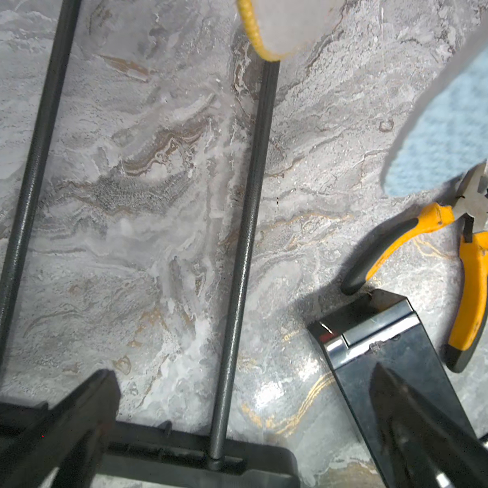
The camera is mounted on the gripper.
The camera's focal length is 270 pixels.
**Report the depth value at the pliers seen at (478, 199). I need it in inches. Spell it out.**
Nine inches

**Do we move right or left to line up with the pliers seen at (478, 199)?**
Right

